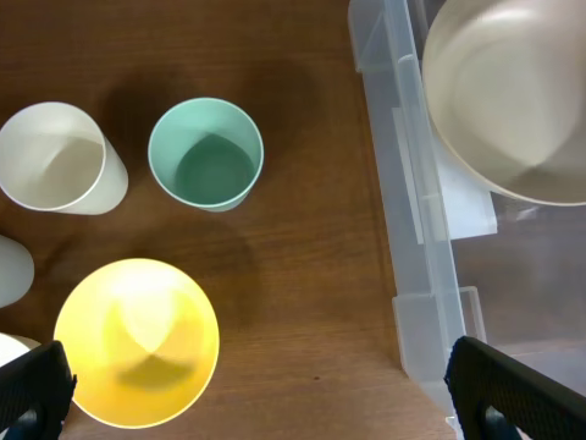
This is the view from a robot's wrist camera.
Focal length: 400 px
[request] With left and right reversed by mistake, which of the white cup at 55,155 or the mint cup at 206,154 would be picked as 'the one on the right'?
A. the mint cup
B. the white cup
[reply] B
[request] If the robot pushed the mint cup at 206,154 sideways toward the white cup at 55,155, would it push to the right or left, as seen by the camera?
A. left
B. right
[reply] A
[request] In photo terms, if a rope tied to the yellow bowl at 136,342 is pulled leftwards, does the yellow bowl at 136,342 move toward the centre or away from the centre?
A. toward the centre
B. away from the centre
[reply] B
